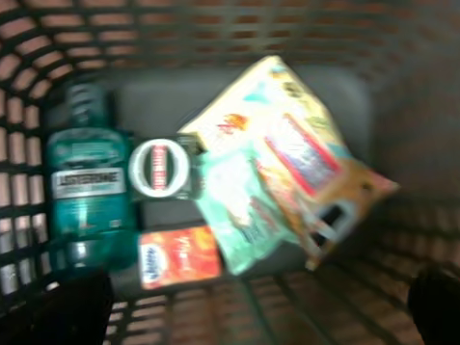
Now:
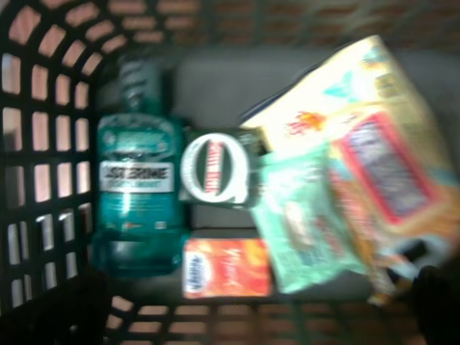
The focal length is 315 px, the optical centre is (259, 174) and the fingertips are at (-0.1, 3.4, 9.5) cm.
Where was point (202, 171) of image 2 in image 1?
[149, 171]
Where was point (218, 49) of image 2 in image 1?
[154, 71]
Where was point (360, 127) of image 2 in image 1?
[275, 123]
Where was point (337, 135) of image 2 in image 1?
[258, 131]
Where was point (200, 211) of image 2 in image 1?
[150, 210]
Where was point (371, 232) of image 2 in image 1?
[295, 205]
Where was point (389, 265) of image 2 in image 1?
[313, 231]
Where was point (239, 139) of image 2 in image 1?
[179, 140]
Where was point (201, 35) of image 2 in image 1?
[138, 60]
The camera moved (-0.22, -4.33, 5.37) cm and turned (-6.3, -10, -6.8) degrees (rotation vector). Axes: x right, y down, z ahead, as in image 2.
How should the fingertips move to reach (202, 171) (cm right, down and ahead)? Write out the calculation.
In image 1: (149, 171)
Lens distortion: small
With the camera's turn undone = (149, 171) rotated by (6.3, 10, 6.8) degrees = (210, 128)
Parallax in y = 128 - 171 = -43 px
Pixels from centre = 128 - 174 = -46 px
Depth = (focal length * move down - pixels from centre * move ahead) / parallax = (315 * (-4.33) - (-46) * 5.37) / (-43) = (-1363.95 - (-247.02)) / (-43) = -1116.93 / (-43) = 26.0 cm
Right of the camera = (x - centre x) * depth / focal length = (202 - 259) * 26.0 / 315 = -4.7 cm
Down from the camera = (y - centre y) * depth / focal length = (171 - 174) * 26.0 / 315 = -0.2 cm
Offset = (right, down, depth) - fingertips = (-4.7, -0.2, 26.0) - (-0.1, 3.4, 9.5) = (-4.6, -3.6, 16.5) cm
Between the fingers? no
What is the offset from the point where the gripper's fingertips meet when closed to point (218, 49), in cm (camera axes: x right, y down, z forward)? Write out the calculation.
In image 1: (154, 71)
Lens distortion: small
With the camera's turn undone = (154, 71) rotated by (6.3, 10, 6.8) degrees = (224, 27)
Parallax in y = 27 - 49 = -22 px
Pixels from centre = 27 - 174 = -147 px
Depth = (focal length * move down - pixels from centre * move ahead) / parallax = (315 * (-4.33) - (-147) * 5.37) / (-22) = (-1363.95 - (-789.39)) / (-22) = -574.56 / (-22) = 26.1 cm
Right of the camera = (x - centre x) * depth / focal length = (218 - 259) * 26.1 / 315 = -3.4 cm
Down from the camera = (y - centre y) * depth / focal length = (49 - 174) * 26.1 / 315 = -10.4 cm
Offset = (right, down, depth) - fingertips = (-3.4, -10.4, 26.1) - (-0.1, 3.4, 9.5) = (-3.3, -13.8, 16.6) cm
Between the fingers? no
